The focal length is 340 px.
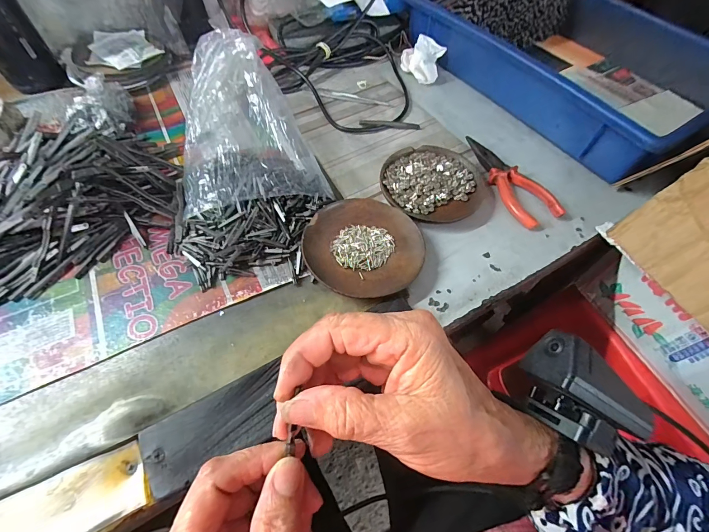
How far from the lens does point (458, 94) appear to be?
51.1 centimetres

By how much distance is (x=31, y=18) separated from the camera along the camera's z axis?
0.47 m

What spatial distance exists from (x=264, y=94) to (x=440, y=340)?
34.0 cm

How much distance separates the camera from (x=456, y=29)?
0.49m

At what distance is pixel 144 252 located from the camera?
0.34 metres

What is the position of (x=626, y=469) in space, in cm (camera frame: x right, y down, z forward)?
(14.9, 11.1, 18.8)

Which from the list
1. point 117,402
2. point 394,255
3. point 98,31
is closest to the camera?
point 117,402

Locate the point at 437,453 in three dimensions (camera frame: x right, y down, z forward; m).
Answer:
(0.036, 0.081, 0.148)

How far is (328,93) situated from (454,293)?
342 mm

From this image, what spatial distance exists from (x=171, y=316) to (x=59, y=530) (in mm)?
149

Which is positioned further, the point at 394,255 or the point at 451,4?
the point at 451,4

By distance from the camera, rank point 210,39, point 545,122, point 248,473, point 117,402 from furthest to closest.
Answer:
point 545,122
point 210,39
point 117,402
point 248,473

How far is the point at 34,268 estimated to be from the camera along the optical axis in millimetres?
309

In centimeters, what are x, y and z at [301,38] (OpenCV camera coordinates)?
(-8.1, -34.5, 52.2)

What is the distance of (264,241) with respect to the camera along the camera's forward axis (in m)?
0.33

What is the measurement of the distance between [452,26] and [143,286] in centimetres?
52.3

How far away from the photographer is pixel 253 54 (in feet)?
1.26

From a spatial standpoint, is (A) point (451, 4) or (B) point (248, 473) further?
(A) point (451, 4)

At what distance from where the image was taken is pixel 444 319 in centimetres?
31.2

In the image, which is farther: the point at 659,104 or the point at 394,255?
the point at 659,104

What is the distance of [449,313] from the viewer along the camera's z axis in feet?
1.03

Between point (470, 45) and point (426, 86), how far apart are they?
0.249ft

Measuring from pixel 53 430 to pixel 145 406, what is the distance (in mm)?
61
